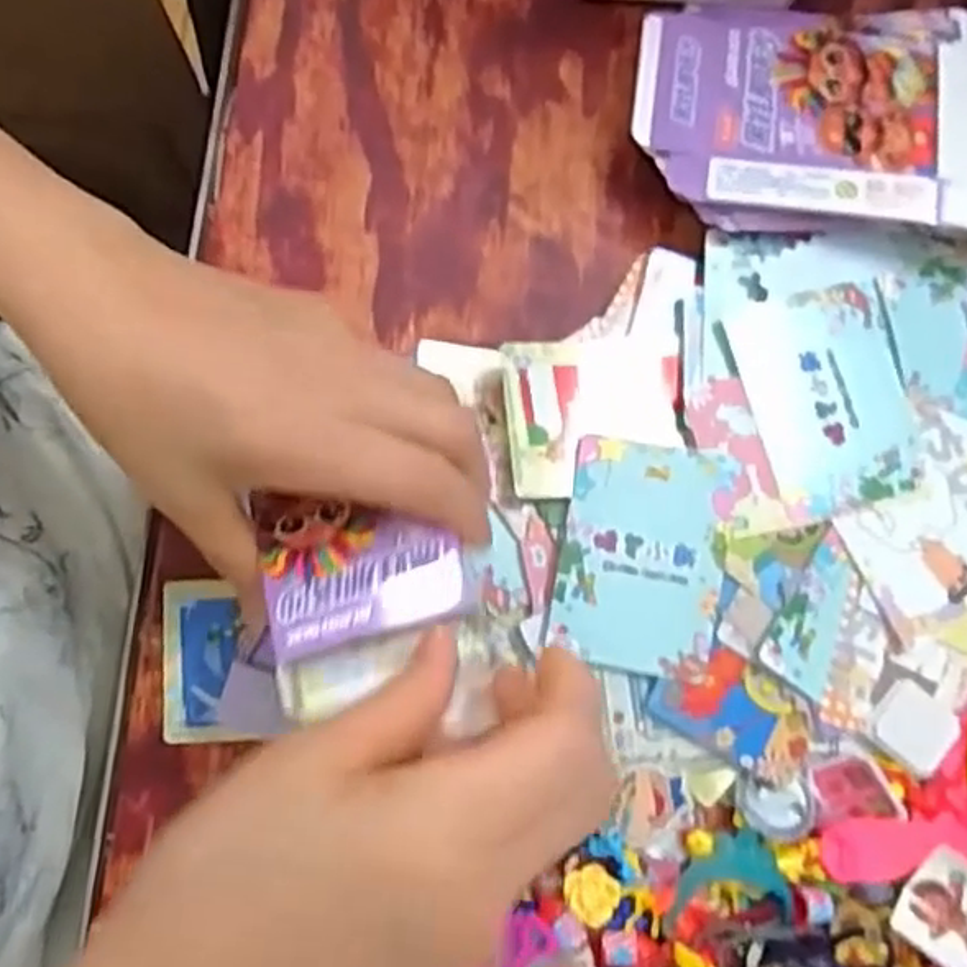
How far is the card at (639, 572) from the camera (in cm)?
38.0
